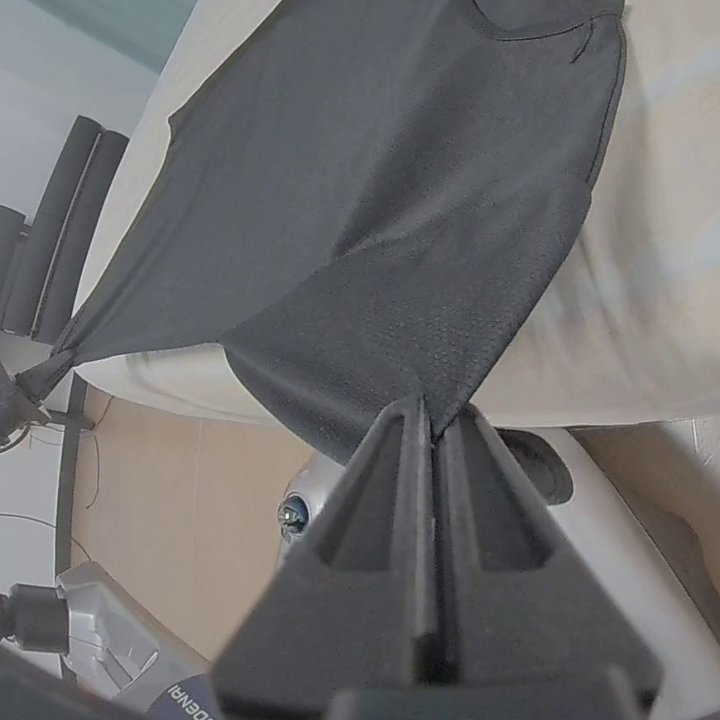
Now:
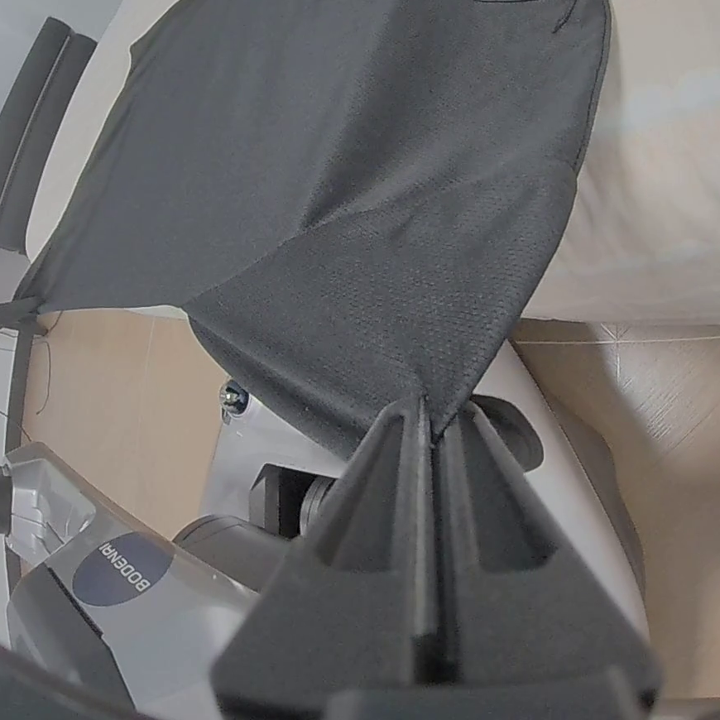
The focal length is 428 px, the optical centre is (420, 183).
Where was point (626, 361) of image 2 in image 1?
[704, 437]
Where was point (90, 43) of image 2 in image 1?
[121, 139]
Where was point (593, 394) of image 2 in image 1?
[671, 475]
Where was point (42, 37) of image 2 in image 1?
[74, 136]
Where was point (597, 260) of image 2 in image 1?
[687, 398]
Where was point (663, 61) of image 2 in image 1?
out of view
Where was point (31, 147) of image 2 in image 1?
[68, 244]
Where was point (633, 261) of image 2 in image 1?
out of view
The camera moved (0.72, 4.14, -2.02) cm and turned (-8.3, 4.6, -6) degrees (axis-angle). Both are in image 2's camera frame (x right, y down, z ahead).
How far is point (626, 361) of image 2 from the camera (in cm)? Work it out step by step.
In image 1: (704, 437)
Lens distortion: too large to triangulate
Depth ≈ 49.1 cm
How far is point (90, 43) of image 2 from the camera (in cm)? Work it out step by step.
In image 1: (121, 139)
Lens distortion: too large to triangulate
Depth ≈ 195.6 cm
